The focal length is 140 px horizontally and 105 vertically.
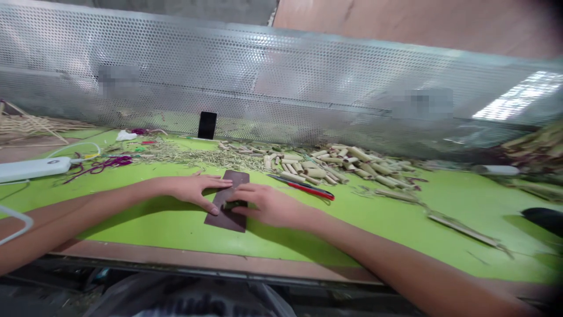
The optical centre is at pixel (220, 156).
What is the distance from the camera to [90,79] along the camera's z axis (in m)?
0.648

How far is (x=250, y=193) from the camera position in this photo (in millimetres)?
258

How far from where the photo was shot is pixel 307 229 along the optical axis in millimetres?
214

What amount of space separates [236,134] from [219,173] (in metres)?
0.499

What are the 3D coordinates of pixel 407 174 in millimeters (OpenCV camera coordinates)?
(742, 96, 554)

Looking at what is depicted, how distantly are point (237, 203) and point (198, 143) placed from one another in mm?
408

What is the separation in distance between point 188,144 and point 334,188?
0.555 m

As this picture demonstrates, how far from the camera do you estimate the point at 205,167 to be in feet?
1.451

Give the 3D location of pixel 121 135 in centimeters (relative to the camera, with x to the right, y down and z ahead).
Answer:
(-38.5, -10.6, 54.3)

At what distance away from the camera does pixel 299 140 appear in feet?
2.557

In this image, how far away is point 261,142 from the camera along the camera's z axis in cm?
73.7

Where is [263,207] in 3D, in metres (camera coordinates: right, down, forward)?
(0.072, 0.116, 0.238)

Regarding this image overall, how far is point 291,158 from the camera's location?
525 mm

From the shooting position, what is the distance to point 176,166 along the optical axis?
1.421 ft

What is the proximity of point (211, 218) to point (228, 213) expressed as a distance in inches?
1.44

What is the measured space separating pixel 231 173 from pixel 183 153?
0.209 metres

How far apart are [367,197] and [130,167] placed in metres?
0.674

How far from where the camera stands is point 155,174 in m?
0.381
